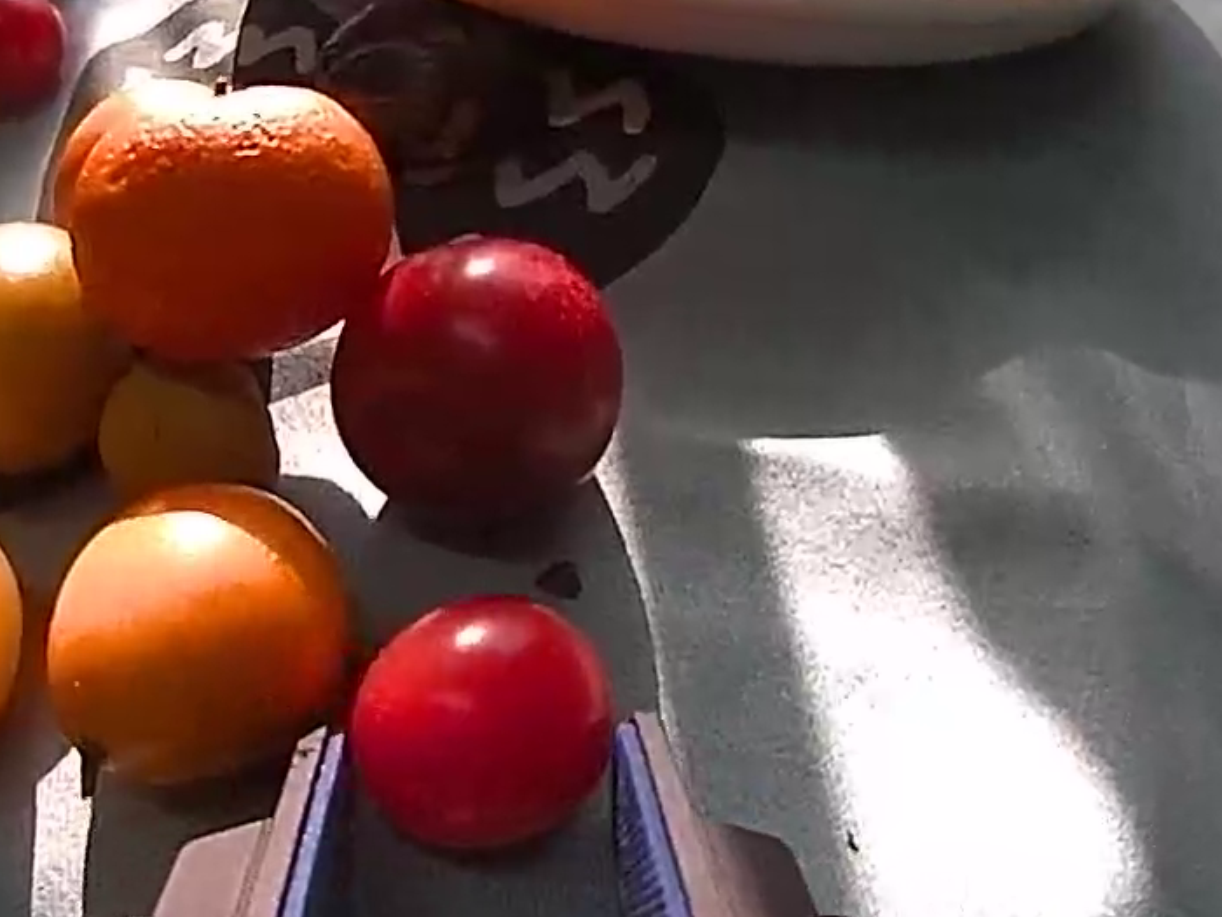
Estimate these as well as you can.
Question: If the red fruit at (477, 736) were stacked directly on top of the big orange at (234, 222), which way would the red fruit at (477, 736) have to shift sideways in the image: left or right? Format: JSON
Answer: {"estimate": "left"}

Question: Would a person facing the camera need to reach to their right to get the big orange at (234, 222)? Format: JSON
Answer: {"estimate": "yes"}

